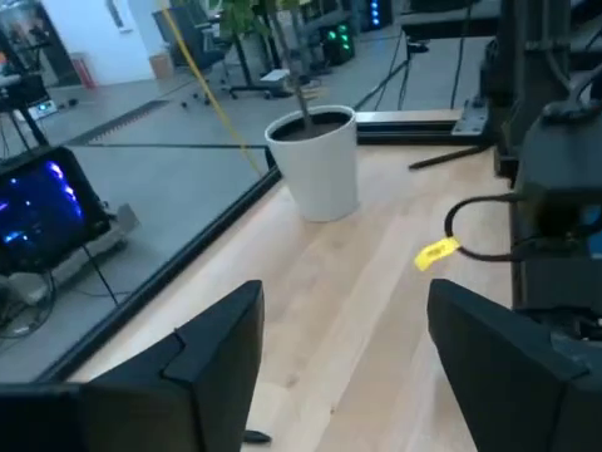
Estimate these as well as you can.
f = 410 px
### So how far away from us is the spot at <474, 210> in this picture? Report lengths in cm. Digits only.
55.5

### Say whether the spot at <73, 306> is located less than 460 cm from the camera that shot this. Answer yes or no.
Yes.

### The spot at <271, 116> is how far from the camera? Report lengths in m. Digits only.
4.106

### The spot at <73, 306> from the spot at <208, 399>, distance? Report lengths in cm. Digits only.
238.1

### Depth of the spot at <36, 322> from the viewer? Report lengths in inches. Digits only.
81.5

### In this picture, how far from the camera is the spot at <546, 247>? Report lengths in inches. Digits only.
11.6

